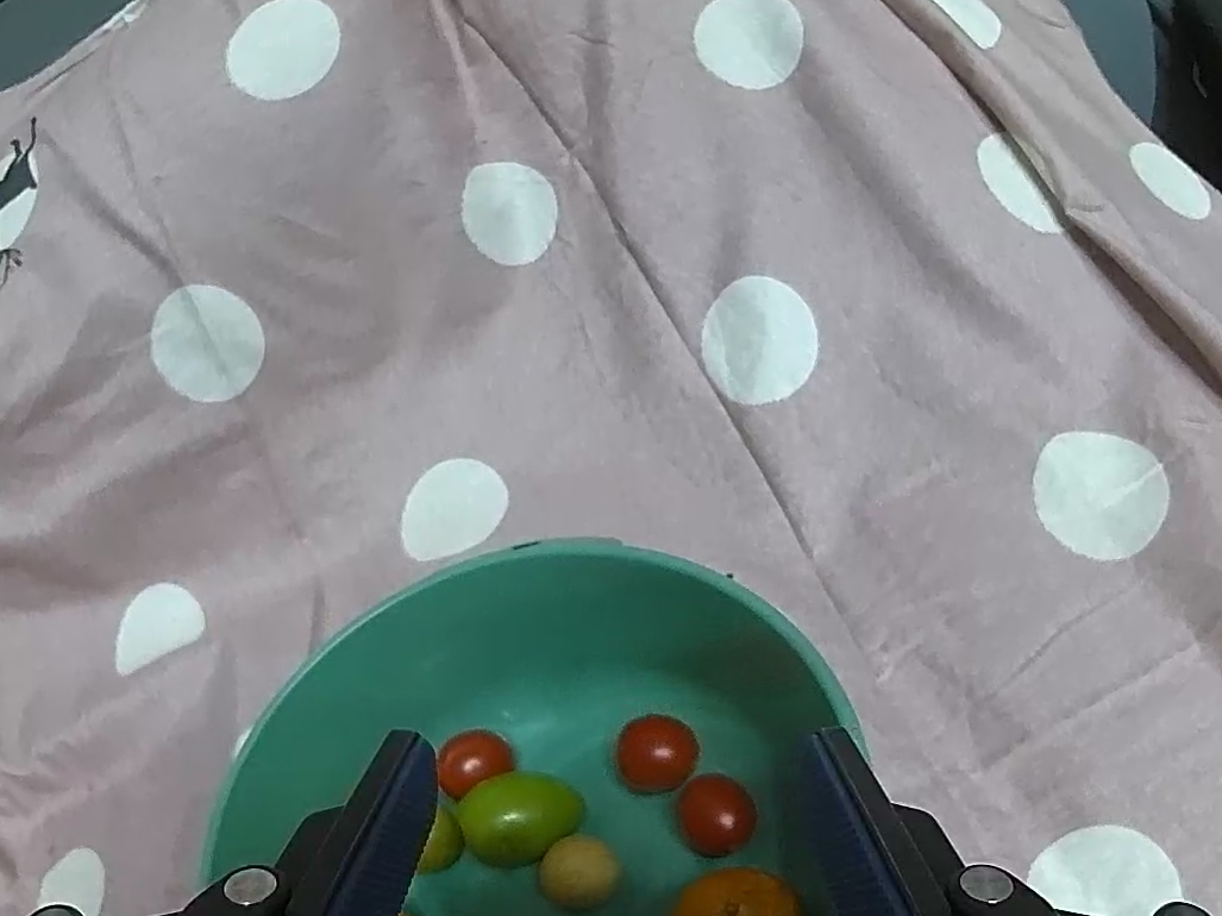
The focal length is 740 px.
To slide the red cherry tomato located at x=716, y=813 toward the green fruit located at x=518, y=817, which way should I push it, left or right, from the camera's view?
=> Left.
Which would a vertical shutter slit moving right-to-left across the frame expose last, the green fruit located at x=518, y=817 or the red cherry tomato located at x=716, y=813?
=> The green fruit.
